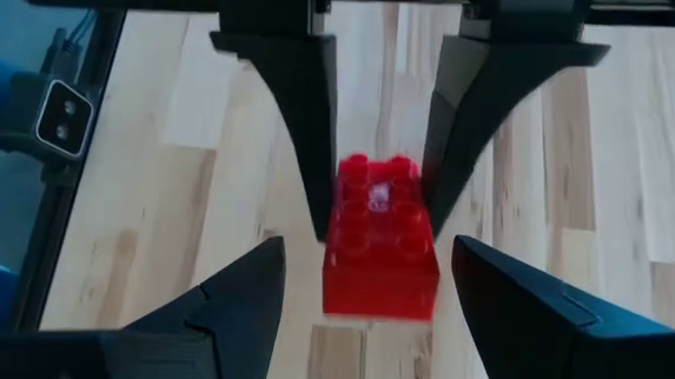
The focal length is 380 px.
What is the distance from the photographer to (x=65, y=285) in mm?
259

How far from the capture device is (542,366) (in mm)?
67

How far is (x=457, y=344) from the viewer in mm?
275

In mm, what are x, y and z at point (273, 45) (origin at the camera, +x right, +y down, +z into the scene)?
(-14, -31, 82)

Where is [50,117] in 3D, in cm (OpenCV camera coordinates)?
(-18.1, -4.6, 23.8)

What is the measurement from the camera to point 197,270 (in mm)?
269

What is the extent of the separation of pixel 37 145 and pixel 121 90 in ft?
0.268

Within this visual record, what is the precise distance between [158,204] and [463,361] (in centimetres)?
24.8

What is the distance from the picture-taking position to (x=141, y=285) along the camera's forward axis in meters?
0.263

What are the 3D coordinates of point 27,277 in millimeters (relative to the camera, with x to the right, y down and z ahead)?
(-211, 60, 257)

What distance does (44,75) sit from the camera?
0.235 m

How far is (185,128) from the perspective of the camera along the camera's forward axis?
292 millimetres

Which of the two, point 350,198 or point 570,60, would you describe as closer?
point 570,60

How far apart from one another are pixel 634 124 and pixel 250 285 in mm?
383

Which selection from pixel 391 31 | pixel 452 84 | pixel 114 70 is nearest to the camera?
pixel 452 84

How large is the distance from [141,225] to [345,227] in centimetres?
21.8

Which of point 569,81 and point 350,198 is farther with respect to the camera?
point 569,81

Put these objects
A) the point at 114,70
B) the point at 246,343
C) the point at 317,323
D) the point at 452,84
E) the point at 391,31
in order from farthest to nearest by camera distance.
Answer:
the point at 391,31
the point at 114,70
the point at 317,323
the point at 452,84
the point at 246,343

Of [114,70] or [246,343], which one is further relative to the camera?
[114,70]

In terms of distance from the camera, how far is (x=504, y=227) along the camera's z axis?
0.298m

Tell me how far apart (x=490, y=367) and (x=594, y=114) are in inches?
12.77

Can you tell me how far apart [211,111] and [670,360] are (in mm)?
299

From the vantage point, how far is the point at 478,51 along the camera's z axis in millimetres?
94
